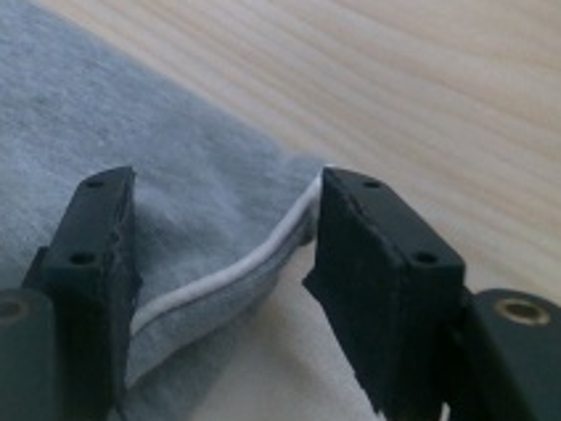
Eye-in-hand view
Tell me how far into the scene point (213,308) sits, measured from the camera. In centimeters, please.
around 10.9 centimeters

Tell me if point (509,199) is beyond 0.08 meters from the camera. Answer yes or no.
yes

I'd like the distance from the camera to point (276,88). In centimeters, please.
around 16.9 centimeters

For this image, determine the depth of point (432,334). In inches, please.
around 3.1 inches

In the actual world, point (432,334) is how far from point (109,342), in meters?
around 0.042 meters

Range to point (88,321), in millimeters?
around 70 millimeters

